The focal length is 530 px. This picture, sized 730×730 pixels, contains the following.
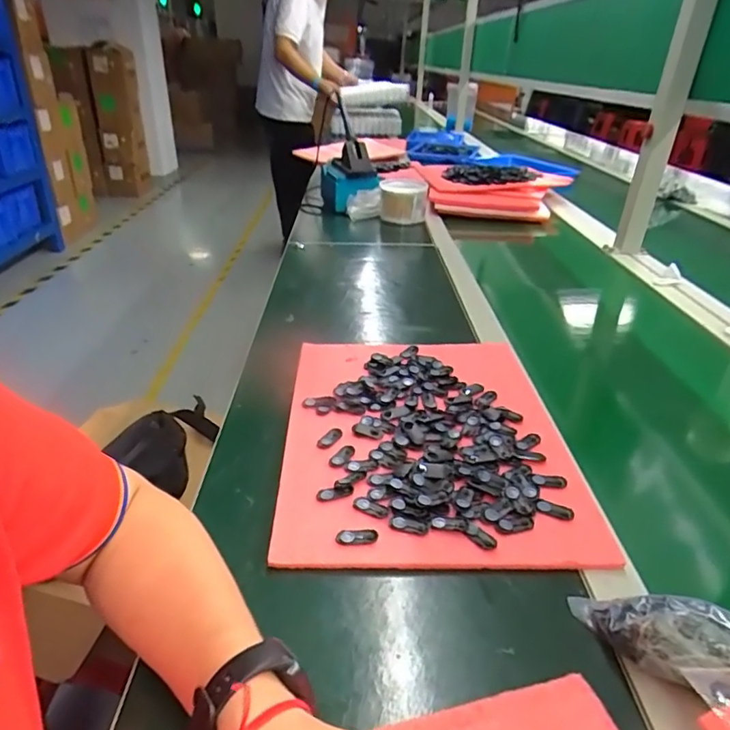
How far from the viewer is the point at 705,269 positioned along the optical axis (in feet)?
3.902

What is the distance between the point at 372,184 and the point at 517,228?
356 mm

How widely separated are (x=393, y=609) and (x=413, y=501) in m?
0.092

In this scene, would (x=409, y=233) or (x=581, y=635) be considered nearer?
(x=581, y=635)

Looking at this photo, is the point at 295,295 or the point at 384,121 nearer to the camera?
the point at 295,295

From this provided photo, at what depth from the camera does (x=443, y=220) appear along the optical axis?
1240 millimetres

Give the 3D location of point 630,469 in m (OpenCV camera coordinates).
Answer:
(0.740, 0.292, 1.490)

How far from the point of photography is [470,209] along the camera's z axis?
126.8cm

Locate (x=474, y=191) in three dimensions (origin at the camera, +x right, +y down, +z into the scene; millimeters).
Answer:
(276, -438, 1348)

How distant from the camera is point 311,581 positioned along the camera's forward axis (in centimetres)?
38.6

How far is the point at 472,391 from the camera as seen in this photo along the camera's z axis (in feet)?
1.920

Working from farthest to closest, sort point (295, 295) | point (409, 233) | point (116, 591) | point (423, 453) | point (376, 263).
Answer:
point (409, 233) → point (376, 263) → point (295, 295) → point (423, 453) → point (116, 591)

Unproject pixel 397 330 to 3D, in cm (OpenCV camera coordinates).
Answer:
(4.7, -5.0, 77.0)

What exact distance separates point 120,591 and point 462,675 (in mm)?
214

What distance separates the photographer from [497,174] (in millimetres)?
1406

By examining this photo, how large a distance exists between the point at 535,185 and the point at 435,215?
1.040 ft

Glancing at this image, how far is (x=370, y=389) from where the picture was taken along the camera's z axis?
585mm

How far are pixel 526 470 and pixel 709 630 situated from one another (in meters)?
0.180

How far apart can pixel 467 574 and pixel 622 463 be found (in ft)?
4.269

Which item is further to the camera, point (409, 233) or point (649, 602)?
point (409, 233)

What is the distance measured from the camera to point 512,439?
1.658ft

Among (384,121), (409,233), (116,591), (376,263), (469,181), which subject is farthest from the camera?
(384,121)

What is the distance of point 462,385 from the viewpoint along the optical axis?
0.594 meters
